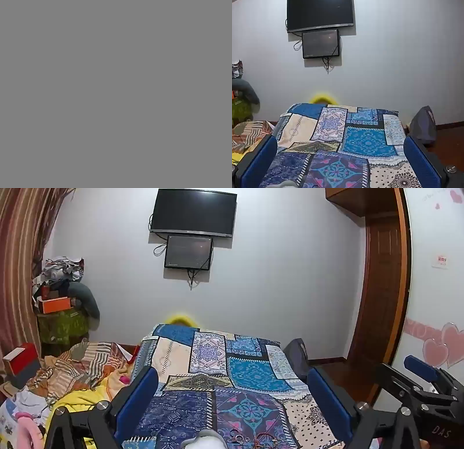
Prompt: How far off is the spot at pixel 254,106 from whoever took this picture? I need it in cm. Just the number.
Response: 175

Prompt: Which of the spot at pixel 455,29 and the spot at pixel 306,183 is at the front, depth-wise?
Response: spot at pixel 306,183

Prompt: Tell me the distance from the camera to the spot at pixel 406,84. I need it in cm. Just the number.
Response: 162

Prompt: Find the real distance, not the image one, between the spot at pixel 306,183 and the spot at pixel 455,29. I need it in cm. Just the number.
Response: 212

